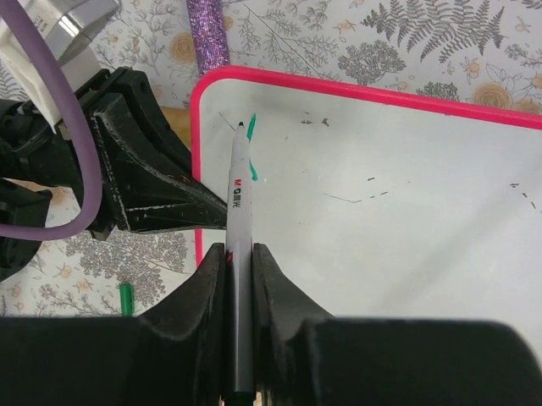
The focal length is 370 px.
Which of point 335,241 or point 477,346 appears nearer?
point 477,346

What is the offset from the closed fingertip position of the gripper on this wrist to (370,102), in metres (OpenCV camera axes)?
(0.064, -0.072, 0.047)

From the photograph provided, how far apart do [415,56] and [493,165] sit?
0.275 meters

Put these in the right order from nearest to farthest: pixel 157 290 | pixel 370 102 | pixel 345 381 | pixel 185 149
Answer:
pixel 345 381
pixel 370 102
pixel 185 149
pixel 157 290

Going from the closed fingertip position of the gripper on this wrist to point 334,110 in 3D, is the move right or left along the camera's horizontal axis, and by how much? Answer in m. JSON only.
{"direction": "right", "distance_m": 0.047}

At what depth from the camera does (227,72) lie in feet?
0.644

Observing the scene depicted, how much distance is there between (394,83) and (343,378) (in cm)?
45.0

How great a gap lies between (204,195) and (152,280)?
22.4 cm

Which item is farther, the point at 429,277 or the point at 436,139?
the point at 429,277

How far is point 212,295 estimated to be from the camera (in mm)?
91

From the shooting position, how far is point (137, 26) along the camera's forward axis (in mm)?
446

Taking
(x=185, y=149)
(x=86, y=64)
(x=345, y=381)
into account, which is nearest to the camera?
(x=345, y=381)

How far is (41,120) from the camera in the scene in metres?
0.222

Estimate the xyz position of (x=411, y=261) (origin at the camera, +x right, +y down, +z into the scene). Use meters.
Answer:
(0.098, 0.042, 0.267)

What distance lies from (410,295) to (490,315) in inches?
2.44

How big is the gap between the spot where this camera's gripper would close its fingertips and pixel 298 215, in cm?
11.1

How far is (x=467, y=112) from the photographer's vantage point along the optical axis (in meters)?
0.192

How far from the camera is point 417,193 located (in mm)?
228

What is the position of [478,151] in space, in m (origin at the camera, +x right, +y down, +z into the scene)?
(0.111, -0.027, 0.205)

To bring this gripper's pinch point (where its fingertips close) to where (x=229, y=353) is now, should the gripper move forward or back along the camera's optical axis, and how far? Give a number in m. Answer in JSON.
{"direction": "back", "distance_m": 0.053}

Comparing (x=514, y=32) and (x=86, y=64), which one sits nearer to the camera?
(x=86, y=64)

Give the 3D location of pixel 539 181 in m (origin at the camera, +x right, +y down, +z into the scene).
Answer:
(0.145, -0.012, 0.210)

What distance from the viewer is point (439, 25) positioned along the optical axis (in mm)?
438

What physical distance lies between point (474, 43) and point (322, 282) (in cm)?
34.1

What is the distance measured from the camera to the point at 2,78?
44.5 cm

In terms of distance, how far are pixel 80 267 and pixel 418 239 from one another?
1.230 ft

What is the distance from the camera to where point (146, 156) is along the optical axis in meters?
0.220
